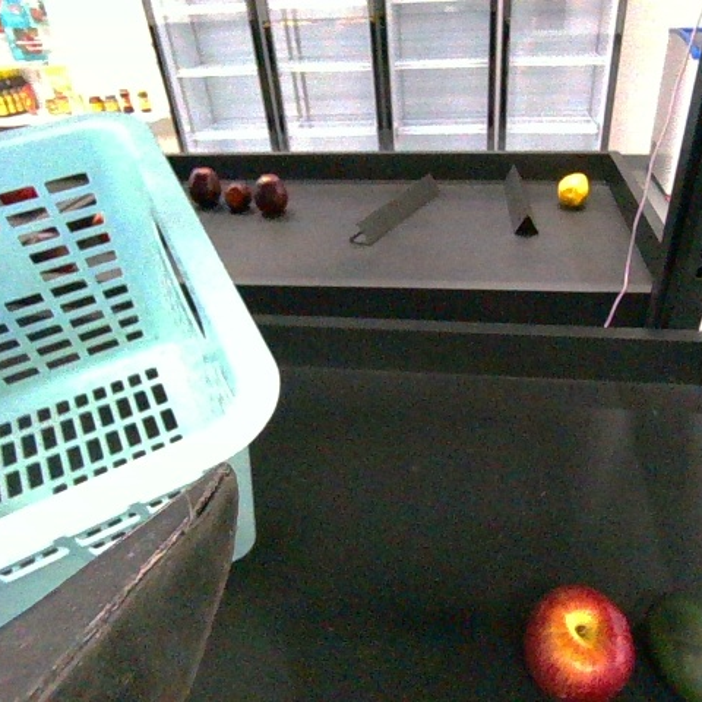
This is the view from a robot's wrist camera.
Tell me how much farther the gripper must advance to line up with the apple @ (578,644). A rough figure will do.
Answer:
around 18 centimetres
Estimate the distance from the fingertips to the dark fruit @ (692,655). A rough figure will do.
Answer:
around 42 centimetres
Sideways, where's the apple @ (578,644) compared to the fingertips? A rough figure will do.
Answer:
right: 10 centimetres
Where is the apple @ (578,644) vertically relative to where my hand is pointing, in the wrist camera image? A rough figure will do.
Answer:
down: 32 centimetres
